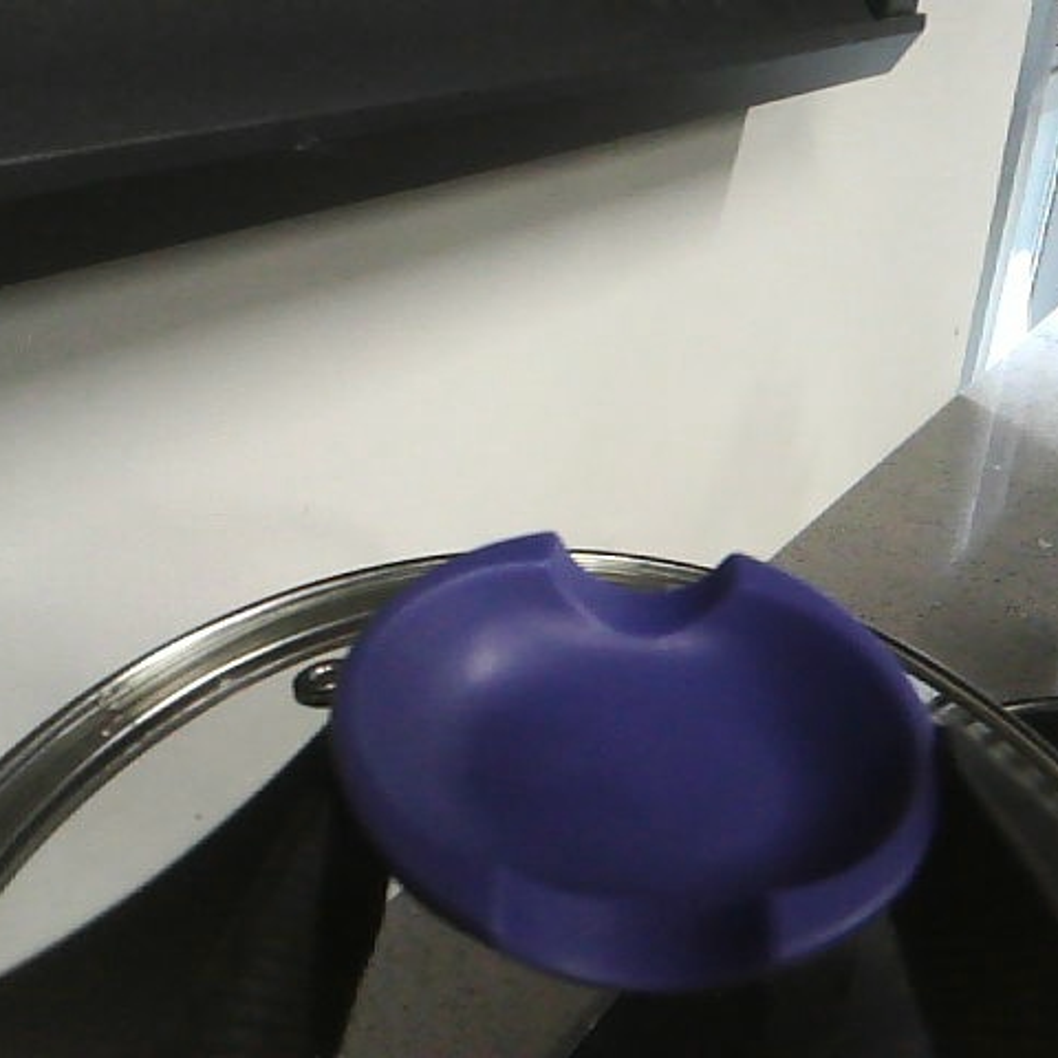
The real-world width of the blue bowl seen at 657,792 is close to 5.6 cm.
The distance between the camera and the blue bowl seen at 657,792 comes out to 10.9 cm.
